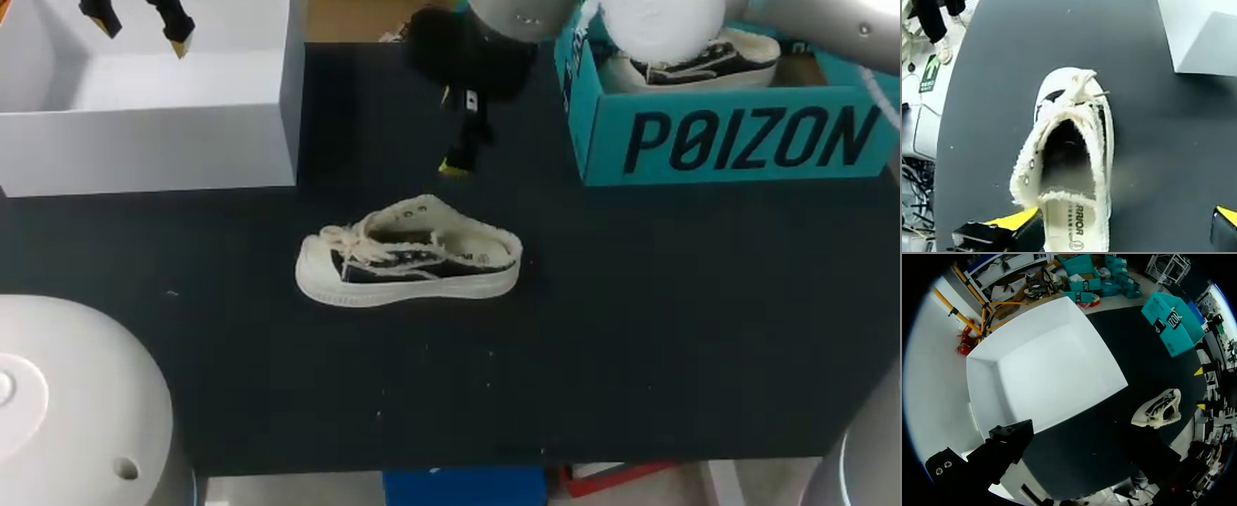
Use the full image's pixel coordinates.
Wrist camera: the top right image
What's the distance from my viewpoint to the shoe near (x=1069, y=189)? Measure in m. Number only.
0.218

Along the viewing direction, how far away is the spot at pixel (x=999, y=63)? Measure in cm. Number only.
36.1

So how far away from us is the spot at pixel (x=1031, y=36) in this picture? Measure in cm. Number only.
37.3

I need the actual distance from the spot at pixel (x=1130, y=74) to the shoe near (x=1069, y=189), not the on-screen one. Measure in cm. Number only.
20.0

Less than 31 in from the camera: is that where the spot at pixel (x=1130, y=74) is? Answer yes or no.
yes

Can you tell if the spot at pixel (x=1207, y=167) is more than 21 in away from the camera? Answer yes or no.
no

